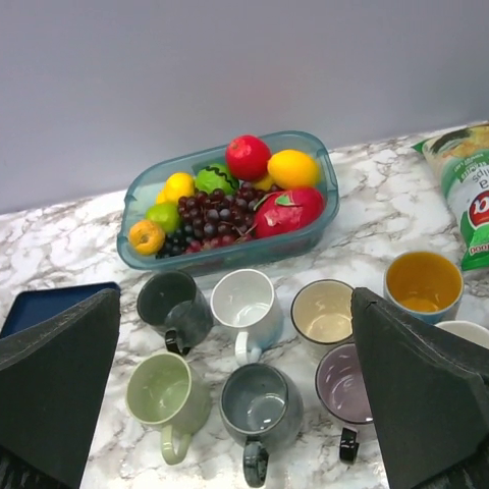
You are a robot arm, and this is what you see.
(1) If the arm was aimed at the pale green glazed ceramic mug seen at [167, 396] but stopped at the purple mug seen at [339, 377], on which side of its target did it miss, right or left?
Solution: right
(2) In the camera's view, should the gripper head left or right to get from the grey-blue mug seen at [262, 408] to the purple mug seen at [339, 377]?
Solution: right
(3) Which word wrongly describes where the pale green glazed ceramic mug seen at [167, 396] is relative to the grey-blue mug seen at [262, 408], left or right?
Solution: right
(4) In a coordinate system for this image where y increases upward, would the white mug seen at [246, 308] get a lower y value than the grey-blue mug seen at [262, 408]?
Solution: no
